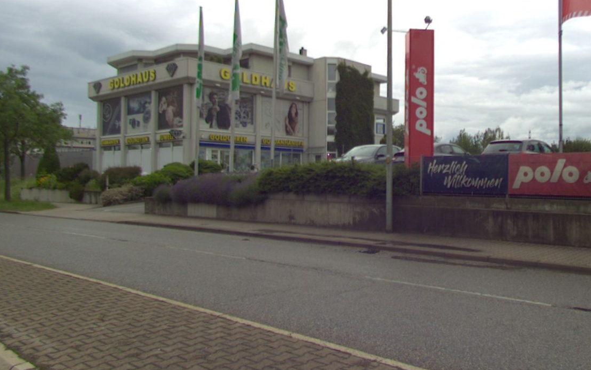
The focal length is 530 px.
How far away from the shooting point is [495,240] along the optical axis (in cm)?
1234

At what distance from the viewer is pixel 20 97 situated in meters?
34.9

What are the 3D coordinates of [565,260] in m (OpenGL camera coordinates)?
(5.07, -1.38, -9.55)

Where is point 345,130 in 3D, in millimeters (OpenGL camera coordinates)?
(4802, 4937, -49712)

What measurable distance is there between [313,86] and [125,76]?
16.5 m

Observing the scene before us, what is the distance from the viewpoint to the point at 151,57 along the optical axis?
49742mm

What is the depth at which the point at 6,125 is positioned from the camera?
33.3 meters

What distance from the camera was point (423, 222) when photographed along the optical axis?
14.0m

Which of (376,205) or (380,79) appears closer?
(376,205)

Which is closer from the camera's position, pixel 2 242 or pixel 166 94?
pixel 2 242

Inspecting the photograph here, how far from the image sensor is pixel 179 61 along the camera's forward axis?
42.3 metres

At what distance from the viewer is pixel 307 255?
36.9ft

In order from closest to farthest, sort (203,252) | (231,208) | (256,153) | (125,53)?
(203,252), (231,208), (256,153), (125,53)

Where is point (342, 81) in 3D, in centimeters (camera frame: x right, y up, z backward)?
(443, 945, -4963)

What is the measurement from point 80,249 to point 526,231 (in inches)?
391

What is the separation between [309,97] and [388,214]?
3688 cm

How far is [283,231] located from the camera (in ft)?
52.6

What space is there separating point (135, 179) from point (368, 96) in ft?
78.8

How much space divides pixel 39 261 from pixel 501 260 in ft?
28.1

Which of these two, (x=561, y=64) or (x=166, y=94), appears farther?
(x=166, y=94)

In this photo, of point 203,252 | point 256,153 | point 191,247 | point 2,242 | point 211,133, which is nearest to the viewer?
point 203,252

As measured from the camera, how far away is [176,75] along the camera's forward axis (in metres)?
42.7

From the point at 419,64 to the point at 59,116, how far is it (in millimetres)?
28405
